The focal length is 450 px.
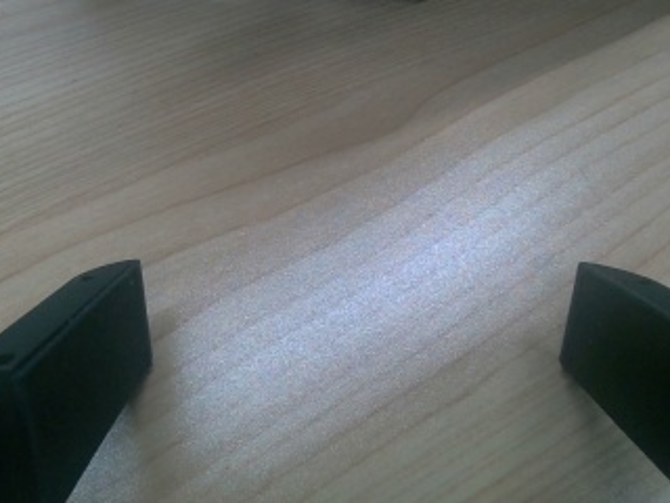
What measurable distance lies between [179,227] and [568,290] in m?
0.131

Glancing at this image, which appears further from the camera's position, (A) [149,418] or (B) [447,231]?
(B) [447,231]

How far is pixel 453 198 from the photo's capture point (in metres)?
0.165

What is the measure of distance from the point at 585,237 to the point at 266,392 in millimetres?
118

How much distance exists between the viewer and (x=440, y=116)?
184 millimetres

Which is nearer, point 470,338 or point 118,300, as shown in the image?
point 118,300

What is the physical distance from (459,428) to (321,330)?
0.156 feet

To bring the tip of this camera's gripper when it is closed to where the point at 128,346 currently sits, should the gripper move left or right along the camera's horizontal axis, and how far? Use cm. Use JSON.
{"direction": "left", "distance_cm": 4.6}

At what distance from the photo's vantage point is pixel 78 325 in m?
0.072

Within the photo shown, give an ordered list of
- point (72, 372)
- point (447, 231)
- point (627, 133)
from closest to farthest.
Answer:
point (72, 372), point (447, 231), point (627, 133)

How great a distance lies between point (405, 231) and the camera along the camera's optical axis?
157mm

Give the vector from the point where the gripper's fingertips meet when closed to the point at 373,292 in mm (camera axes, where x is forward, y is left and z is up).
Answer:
(33, -7, -6)

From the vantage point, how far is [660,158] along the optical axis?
17.6 cm

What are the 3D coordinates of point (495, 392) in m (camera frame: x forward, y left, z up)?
(0.132, -0.046, -0.040)

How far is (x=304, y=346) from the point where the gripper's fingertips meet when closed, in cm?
3.6

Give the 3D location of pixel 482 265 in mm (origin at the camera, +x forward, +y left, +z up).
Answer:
(152, -48, -4)

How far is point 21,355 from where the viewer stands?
61mm

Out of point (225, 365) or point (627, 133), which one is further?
point (627, 133)

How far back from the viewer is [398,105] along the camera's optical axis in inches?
7.33

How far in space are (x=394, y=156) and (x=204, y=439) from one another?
0.384 feet

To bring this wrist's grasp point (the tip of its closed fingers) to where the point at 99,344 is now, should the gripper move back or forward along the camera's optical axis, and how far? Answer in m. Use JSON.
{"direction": "back", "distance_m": 0.035}

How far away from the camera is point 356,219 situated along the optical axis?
0.524 ft

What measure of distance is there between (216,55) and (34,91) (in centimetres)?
7.9

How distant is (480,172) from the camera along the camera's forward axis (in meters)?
0.170

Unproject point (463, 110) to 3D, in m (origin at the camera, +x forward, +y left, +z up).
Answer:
(0.186, -0.052, 0.057)

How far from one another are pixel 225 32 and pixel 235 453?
18.0cm

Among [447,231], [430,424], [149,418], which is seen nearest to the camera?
[149,418]
